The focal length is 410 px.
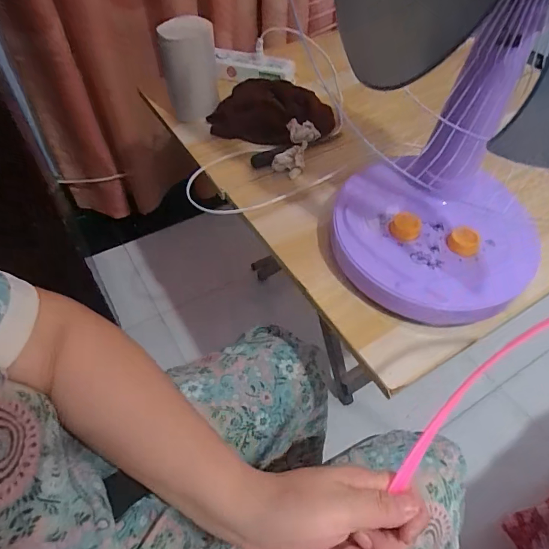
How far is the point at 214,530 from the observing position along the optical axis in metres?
0.272

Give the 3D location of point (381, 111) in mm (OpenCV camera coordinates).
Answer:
(173, -265, 669)

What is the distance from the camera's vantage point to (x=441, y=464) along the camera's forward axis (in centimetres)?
40.5

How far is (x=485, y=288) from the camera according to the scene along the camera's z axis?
1.397 feet

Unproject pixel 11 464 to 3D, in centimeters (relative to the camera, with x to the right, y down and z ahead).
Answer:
(-14.7, 10.6, 22.6)

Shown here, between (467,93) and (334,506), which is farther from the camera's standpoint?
(467,93)

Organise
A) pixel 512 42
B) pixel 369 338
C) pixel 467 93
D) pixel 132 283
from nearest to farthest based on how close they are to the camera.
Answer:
pixel 512 42 → pixel 467 93 → pixel 369 338 → pixel 132 283

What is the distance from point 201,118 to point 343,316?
43.2cm

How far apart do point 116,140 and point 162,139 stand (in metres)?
0.123

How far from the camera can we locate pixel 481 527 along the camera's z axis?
2.762 feet

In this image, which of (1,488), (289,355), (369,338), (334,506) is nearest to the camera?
(1,488)

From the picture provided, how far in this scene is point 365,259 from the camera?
0.451 meters

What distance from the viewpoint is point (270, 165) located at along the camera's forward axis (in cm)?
59.8

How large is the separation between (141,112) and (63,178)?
12.03 inches

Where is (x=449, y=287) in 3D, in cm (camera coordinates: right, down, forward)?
(18.1, 1.4, 42.6)

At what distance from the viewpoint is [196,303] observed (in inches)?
47.25

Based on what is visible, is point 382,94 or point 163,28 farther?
point 382,94

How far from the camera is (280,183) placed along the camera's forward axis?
59.9cm

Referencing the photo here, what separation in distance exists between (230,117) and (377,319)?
43.0 centimetres

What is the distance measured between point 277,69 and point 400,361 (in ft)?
1.785

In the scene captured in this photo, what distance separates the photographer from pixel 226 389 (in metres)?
0.487

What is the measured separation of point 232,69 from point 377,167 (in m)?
0.365

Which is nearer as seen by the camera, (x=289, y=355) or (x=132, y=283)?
(x=289, y=355)
